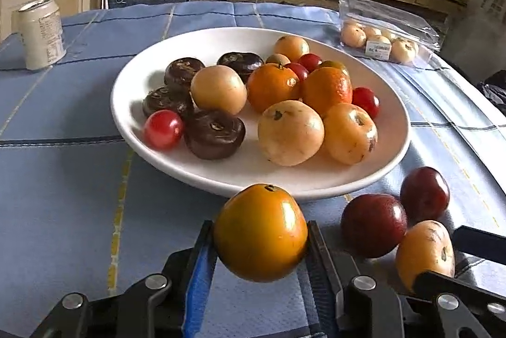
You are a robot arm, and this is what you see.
I'd like the distance from the camera to the plate at <392, 160>. The estimated depth of the plate at <392, 160> from the camera is 17.8 centimetres.
What's the orange tomato at <260, 233>'s width? The physical width of the orange tomato at <260, 233> comes out to 3.6 centimetres.
What's the depth to the orange tomato at <260, 233>? Judging by eye, the orange tomato at <260, 233> is 9.9 centimetres from the camera.
